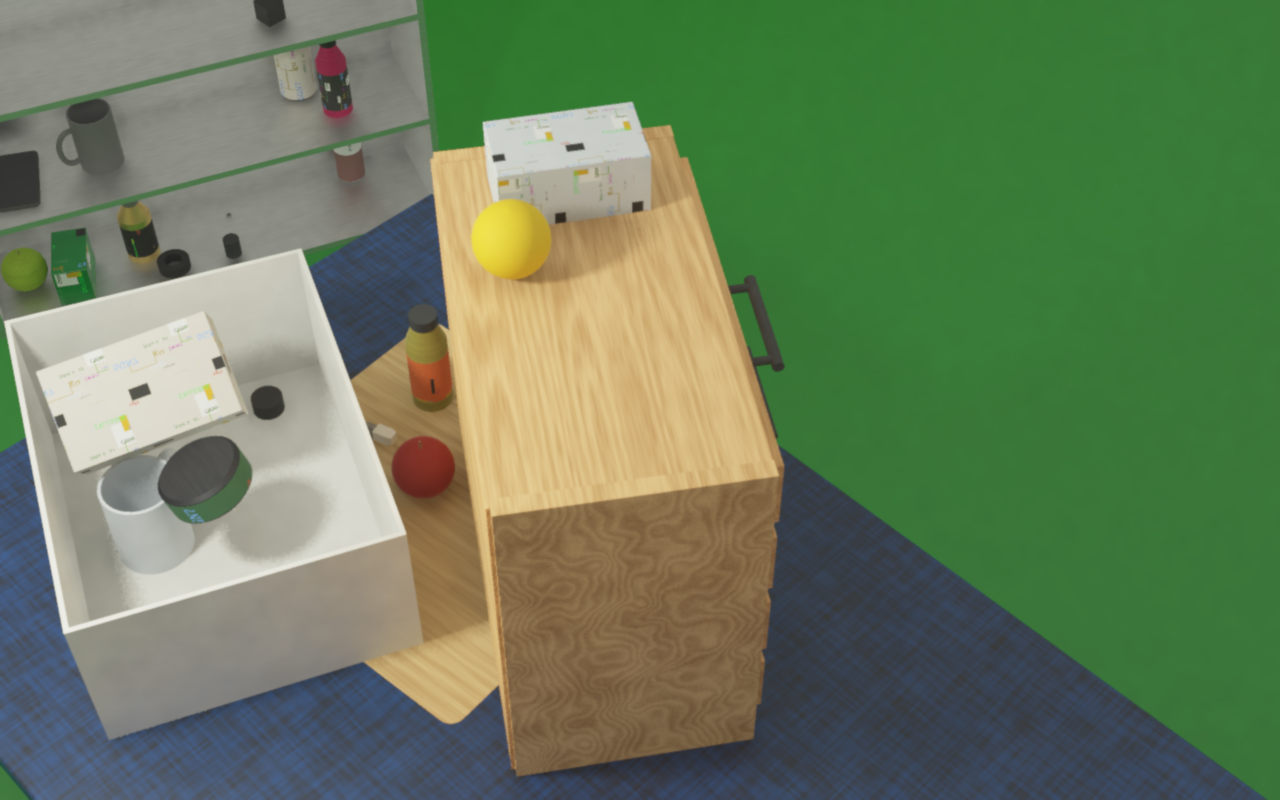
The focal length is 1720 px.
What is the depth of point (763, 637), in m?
1.512
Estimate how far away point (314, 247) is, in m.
3.200
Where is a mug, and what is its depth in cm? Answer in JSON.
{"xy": [147, 530], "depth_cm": 165.9}
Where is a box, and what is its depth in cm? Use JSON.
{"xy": [571, 162], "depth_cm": 146.0}
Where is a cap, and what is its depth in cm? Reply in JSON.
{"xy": [267, 402], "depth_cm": 184.0}
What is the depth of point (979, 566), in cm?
272.1
